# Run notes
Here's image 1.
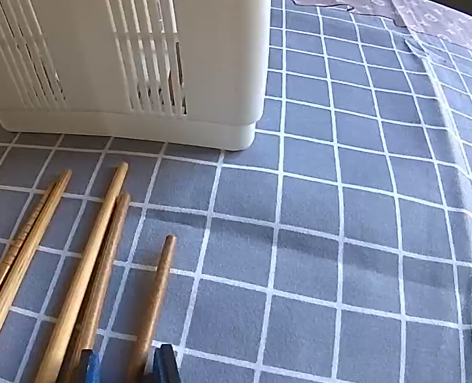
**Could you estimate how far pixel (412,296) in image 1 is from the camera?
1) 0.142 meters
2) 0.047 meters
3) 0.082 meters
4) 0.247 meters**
1

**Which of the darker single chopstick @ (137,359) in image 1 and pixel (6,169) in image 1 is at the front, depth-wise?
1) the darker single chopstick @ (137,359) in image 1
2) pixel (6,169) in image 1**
1

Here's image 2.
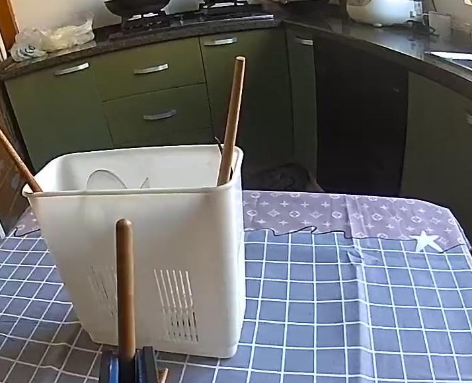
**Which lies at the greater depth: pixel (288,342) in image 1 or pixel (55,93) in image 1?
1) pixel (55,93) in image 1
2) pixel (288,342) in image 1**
1

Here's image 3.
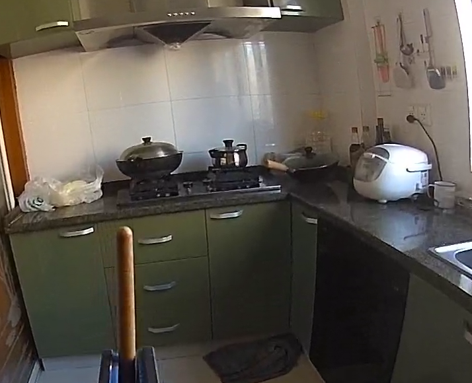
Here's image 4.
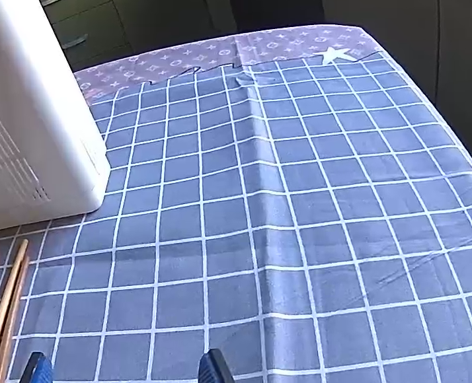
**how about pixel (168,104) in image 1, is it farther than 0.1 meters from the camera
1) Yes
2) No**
1

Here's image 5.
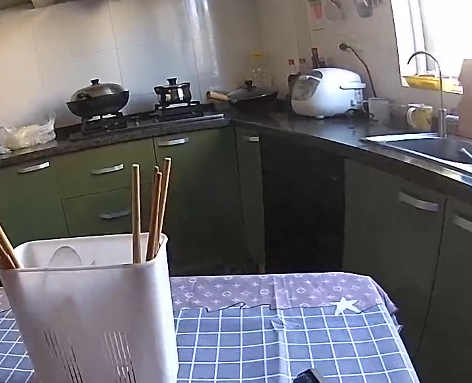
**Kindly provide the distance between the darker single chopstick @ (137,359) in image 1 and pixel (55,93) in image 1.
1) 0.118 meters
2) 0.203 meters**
1

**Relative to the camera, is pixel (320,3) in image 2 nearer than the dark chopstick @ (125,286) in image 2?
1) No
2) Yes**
1

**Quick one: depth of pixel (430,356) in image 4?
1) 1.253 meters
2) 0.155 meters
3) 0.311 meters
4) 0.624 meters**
2

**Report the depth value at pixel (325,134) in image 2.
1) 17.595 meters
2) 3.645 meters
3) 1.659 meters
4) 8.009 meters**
3

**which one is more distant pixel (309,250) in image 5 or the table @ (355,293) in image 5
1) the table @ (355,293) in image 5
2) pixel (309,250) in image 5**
2

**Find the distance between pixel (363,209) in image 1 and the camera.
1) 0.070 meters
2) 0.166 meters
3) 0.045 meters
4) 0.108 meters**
2

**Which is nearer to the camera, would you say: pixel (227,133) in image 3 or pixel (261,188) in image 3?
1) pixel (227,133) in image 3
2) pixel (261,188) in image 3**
2

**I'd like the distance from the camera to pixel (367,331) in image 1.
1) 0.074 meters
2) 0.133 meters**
2

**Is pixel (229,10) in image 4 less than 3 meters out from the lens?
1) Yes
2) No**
1

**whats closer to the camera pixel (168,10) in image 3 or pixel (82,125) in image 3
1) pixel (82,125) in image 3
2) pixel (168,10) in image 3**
2

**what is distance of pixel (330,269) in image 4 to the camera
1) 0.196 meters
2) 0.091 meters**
1

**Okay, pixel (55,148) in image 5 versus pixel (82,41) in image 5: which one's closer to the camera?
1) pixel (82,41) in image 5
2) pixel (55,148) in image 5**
2

